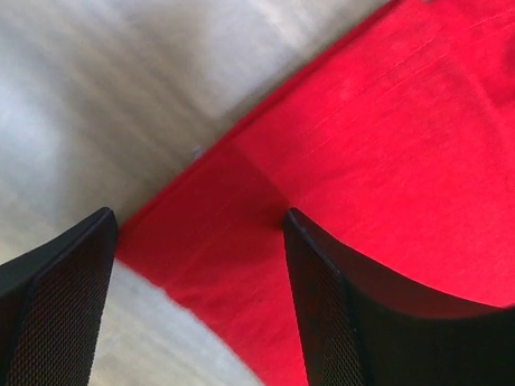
From the end effector fingertips to the red cloth at pixel (420,139) it is 0.085 meters.
